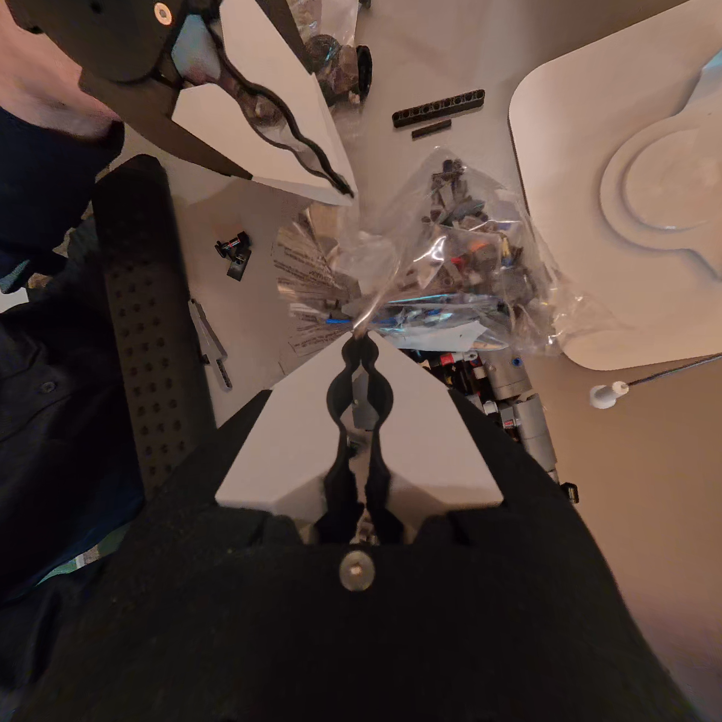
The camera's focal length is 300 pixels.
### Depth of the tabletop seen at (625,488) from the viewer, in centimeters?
About 21.6 cm.

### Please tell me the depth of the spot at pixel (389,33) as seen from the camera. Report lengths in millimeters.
About 256 mm.

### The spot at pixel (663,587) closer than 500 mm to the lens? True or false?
True.

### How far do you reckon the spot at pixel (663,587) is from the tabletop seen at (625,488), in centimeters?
About 7.1 cm.

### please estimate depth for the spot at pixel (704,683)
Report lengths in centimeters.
About 20.5 cm.

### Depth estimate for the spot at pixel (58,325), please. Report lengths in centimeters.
About 39.5 cm.

